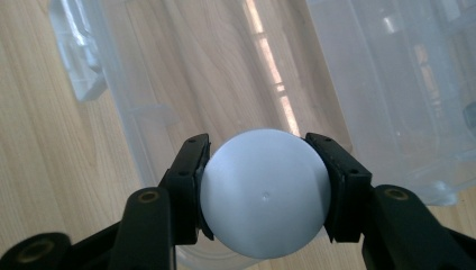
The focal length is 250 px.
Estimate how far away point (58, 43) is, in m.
0.168
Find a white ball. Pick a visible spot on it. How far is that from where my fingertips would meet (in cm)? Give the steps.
Where the fingertips would meet: at (256, 149), depth ≈ 11.2 cm
White ball: at (265, 192), depth ≈ 7.7 cm
Ahead = object depth - fingertip depth = 7.7 - 11.2 = -3.5 cm
Right of the fingertips ≈ 0.0 cm
Down from the fingertips ≈ 1.2 cm
Total distance = √(ahead² + right² + down²) = √((-3.5)² + 0.0² + 1.2²) = 3.7 cm
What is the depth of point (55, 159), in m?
0.216
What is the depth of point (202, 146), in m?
0.095
